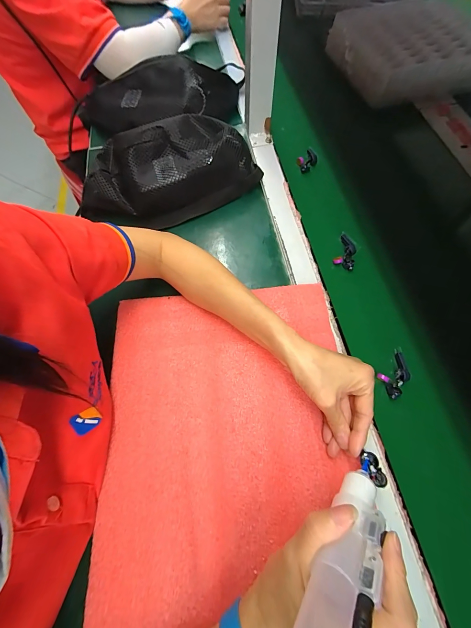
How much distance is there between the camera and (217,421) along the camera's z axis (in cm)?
28.8

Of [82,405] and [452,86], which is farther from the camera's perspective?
[452,86]

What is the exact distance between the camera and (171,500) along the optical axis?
25.9cm

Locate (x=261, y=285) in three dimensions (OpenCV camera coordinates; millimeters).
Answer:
(36, -38, 366)

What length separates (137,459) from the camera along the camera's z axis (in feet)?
0.899

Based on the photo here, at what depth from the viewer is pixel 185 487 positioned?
0.263 metres

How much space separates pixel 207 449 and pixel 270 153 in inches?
19.32

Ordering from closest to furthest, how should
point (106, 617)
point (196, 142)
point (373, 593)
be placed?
point (373, 593)
point (106, 617)
point (196, 142)

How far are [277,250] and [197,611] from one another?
0.393 meters

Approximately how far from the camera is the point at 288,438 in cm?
27.9

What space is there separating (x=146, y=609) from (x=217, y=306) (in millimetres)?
279

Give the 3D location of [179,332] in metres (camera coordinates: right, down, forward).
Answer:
(-0.070, 0.023, 0.332)

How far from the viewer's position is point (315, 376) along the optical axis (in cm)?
24.6

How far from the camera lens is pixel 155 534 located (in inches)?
9.78

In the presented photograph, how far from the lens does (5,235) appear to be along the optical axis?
0.184 m

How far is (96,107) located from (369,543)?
0.675 metres

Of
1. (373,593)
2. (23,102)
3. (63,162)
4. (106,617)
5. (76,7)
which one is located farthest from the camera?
(63,162)

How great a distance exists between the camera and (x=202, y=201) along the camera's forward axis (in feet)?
1.371

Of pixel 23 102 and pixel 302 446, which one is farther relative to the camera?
pixel 23 102

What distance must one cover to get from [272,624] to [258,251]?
367 millimetres

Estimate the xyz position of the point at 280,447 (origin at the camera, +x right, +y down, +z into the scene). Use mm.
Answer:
(46, 138, 276)

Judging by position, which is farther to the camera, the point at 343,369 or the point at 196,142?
the point at 196,142

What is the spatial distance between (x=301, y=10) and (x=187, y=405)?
1010mm
